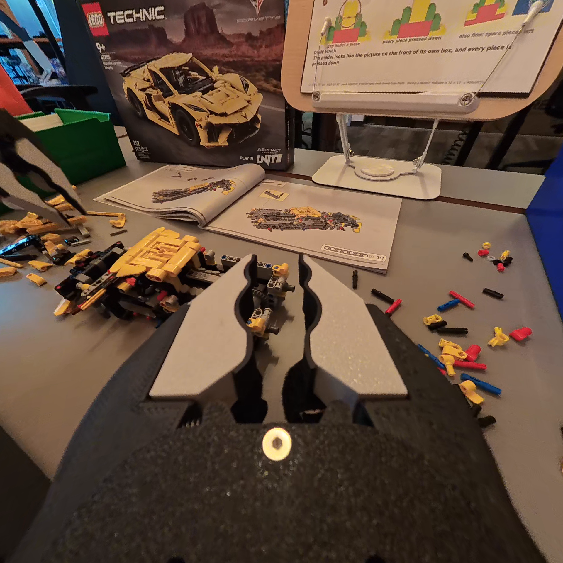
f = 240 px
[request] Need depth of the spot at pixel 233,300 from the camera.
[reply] It's roughly 9.5 centimeters from the lens.
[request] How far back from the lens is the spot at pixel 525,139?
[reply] I'd say 249.2 centimeters.
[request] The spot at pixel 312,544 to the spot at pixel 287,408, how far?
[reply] Estimated: 14.8 centimeters.
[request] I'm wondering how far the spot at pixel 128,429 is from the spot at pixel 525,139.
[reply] My estimate is 388.9 centimeters.
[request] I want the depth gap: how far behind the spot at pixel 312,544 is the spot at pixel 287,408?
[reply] Looks like 13.9 centimeters.
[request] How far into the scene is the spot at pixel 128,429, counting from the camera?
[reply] The depth is 5.6 centimeters.
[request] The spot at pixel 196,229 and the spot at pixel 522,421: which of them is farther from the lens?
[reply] That would be the spot at pixel 196,229.
